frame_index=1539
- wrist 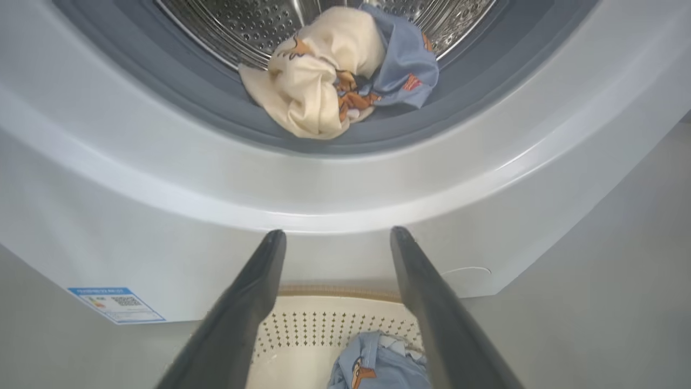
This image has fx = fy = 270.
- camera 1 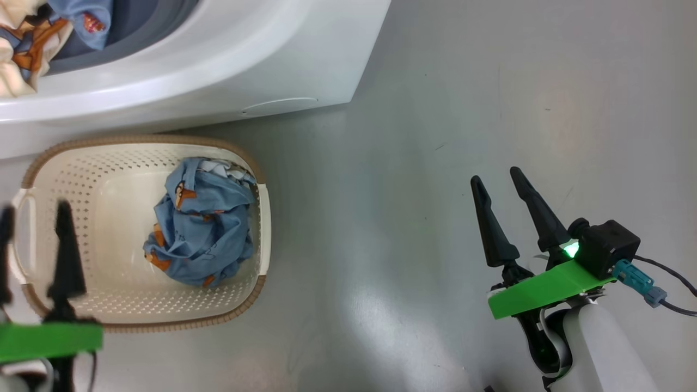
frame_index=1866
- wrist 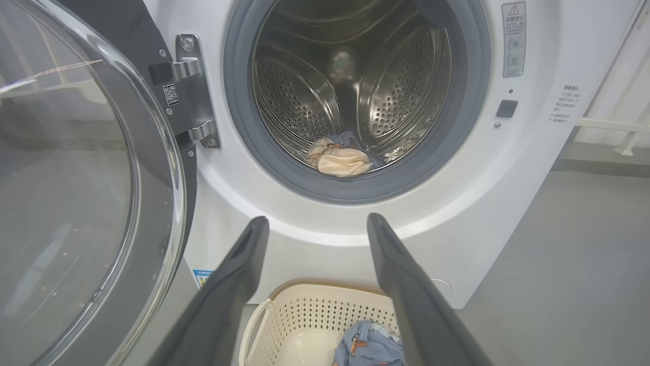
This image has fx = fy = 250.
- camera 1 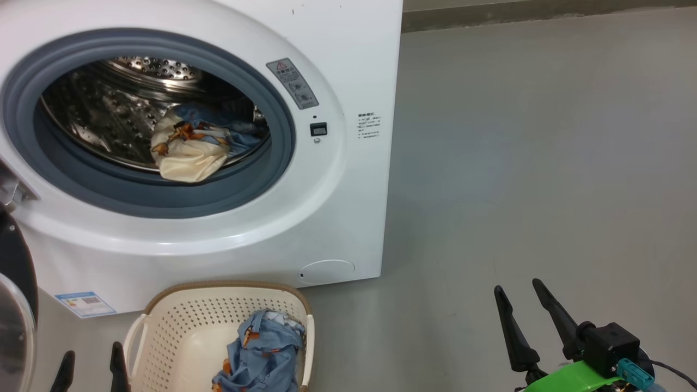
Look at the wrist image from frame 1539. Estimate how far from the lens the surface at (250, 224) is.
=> 23.9 cm
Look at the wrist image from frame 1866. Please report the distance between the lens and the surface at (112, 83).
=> 15.6 cm
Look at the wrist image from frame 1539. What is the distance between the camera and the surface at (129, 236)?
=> 22.5 cm
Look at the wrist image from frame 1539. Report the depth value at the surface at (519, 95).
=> 19.4 cm
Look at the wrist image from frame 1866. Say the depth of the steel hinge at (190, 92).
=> 29.9 cm
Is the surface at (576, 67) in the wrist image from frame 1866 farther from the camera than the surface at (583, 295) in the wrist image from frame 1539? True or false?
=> false
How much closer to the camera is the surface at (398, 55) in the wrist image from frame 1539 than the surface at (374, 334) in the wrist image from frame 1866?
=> 26.0 cm
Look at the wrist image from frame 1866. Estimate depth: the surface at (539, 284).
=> 61.8 cm
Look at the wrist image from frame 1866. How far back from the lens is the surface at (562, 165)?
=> 111.7 cm
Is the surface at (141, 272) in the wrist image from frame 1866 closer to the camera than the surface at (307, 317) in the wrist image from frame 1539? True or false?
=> true
